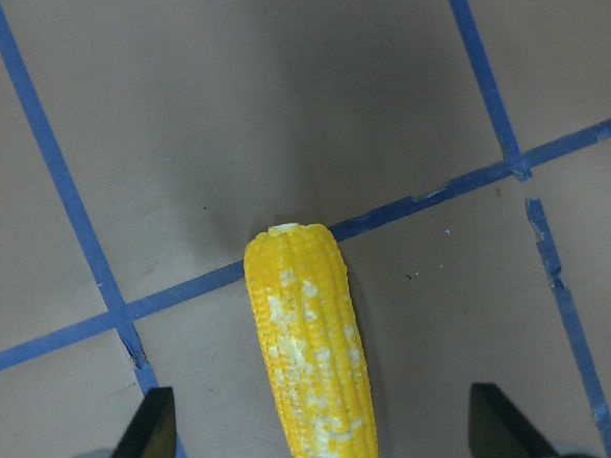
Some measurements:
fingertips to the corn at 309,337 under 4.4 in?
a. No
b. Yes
b.
